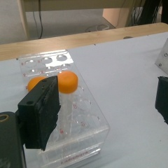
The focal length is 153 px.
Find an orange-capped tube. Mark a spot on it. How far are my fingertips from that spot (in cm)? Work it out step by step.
Where the fingertips would meet: pixel (105, 86), depth ≈ 11.2 cm
Orange-capped tube: pixel (68, 91), depth ≈ 14.2 cm
Ahead = object depth - fingertip depth = 14.2 - 11.2 = 3.0 cm
Right of the fingertips ≈ -3.2 cm
Down from the fingertips ≈ 0.6 cm
Total distance = √(ahead² + right² + down²) = √(3.0² + (-3.2)² + 0.6²) = 4.4 cm
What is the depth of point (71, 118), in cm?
17.2
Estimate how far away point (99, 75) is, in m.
0.333
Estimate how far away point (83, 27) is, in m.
1.978
